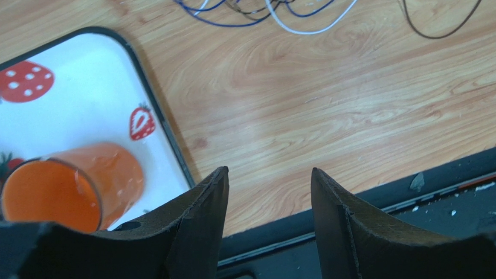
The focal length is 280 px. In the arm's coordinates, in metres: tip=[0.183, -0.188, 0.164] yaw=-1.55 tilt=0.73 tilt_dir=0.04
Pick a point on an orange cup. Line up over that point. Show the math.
Orange cup: at (65, 190)
Spot straight below the gripper: (273, 137)
Error right in the picture ≈ -0.221 m
Error up in the picture ≈ -0.055 m
Picture right, in the arm's axes = (cos(yaw), sin(yaw)) = (cos(-1.55), sin(-1.55)) = (0.021, -1.000)
Picture up, in the arm's axes = (-sin(yaw), cos(yaw)) = (1.000, 0.021)
Move = error right × picture right + error up × picture up = -0.221 × (0.021, -1.000) + (-0.055) × (1.000, 0.021) = (-0.060, 0.220) m
New position = tip + move = (0.183, -0.188) + (-0.060, 0.220) = (0.123, 0.032) m
Distance to move = √((-0.060)² + 0.220²) = 0.228 m
Lined up already (within 0.02 m)? 0.228 ≥ 0.02, so no
